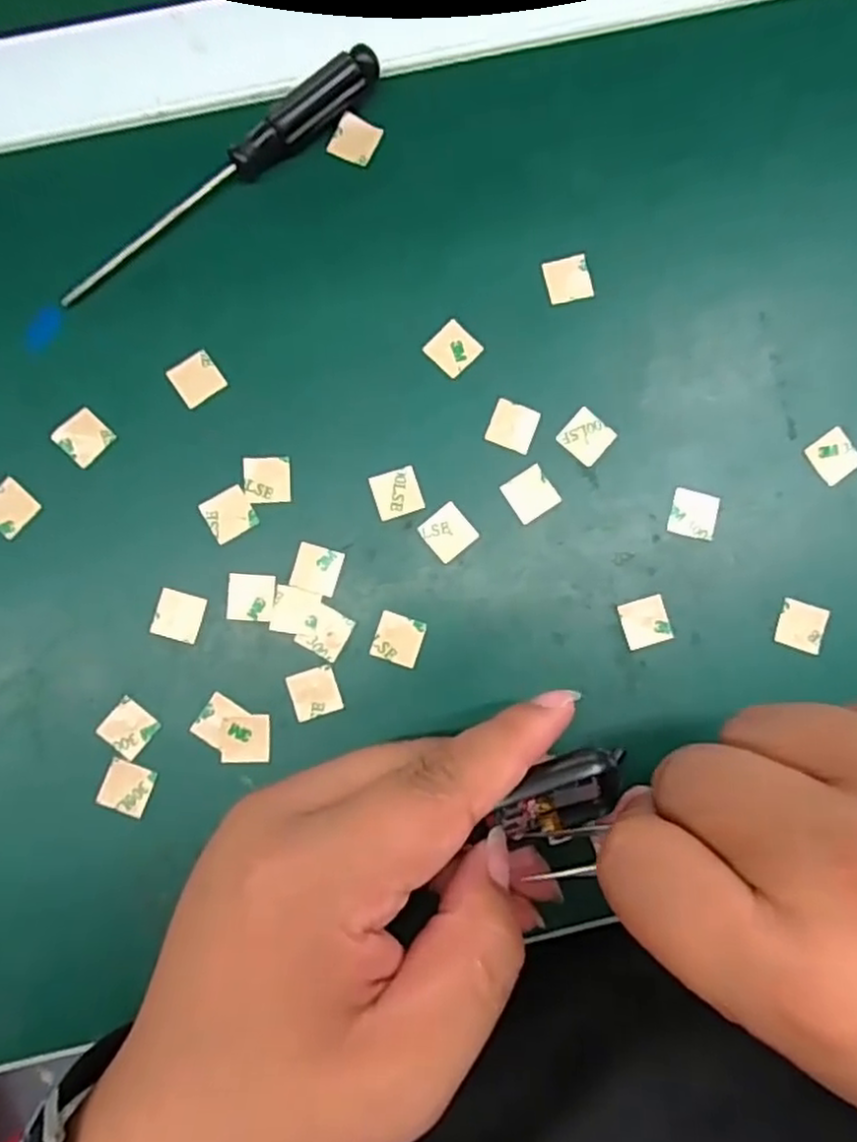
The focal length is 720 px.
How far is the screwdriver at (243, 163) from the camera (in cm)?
24.4
